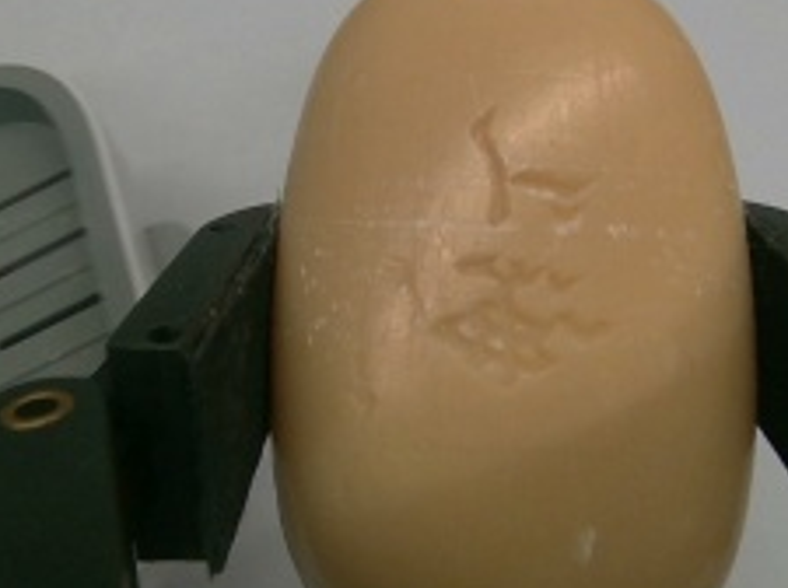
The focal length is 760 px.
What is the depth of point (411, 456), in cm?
7.4
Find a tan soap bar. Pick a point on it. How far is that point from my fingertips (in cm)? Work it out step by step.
Where the fingertips would meet: at (488, 264), depth ≈ 11.4 cm
Tan soap bar: at (513, 306), depth ≈ 7.7 cm
Ahead = object depth - fingertip depth = 7.7 - 11.4 = -3.7 cm
Right of the fingertips ≈ -0.1 cm
Down from the fingertips ≈ 0.2 cm
Total distance = √(ahead² + right² + down²) = √((-3.7)² + (-0.1)² + 0.2²) = 3.7 cm
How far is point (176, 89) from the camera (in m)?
0.23
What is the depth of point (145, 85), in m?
0.23
